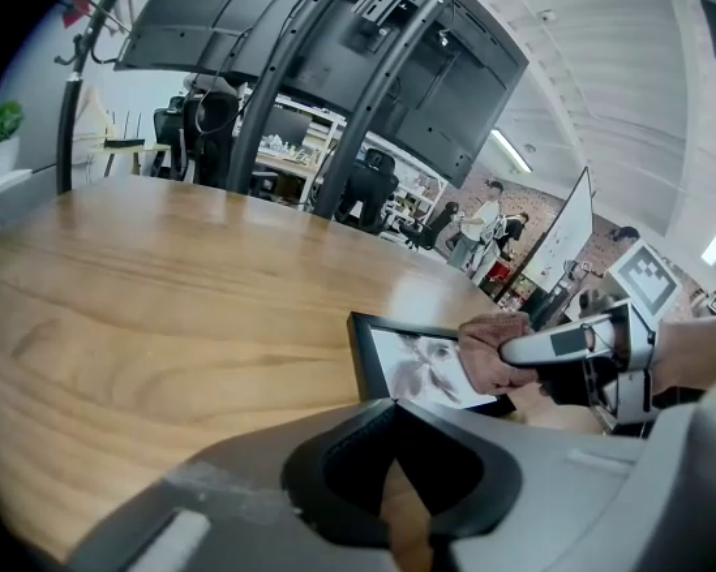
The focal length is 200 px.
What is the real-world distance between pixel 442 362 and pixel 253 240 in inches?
10.46

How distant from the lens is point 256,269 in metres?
0.199

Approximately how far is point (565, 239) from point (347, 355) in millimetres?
1791

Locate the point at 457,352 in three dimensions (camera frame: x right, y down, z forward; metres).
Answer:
(0.108, 0.073, 0.191)

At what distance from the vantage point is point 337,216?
6.644 feet

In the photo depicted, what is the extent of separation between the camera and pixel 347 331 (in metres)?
0.174

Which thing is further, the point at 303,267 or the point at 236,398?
the point at 303,267

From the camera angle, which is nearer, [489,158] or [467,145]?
[467,145]

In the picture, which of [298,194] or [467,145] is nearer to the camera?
[467,145]

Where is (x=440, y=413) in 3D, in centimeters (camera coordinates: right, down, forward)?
(3.7, 6.0, 7.6)

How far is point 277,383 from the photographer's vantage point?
111 millimetres

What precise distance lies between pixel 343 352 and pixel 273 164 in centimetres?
201.2

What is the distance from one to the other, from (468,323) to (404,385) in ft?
0.316

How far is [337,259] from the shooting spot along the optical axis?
0.289 metres

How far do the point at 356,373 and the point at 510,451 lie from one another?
0.367ft

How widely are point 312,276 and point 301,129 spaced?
8.673 ft

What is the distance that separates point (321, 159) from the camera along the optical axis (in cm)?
249.3

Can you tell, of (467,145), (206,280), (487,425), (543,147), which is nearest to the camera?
(487,425)

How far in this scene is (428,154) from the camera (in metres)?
0.512

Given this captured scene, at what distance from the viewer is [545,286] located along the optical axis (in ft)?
3.827

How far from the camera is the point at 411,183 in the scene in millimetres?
3143

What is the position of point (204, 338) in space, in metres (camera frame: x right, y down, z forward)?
(-0.104, 0.033, 0.115)

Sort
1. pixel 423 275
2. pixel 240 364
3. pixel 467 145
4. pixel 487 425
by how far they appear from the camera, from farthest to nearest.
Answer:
pixel 467 145 > pixel 423 275 > pixel 240 364 > pixel 487 425
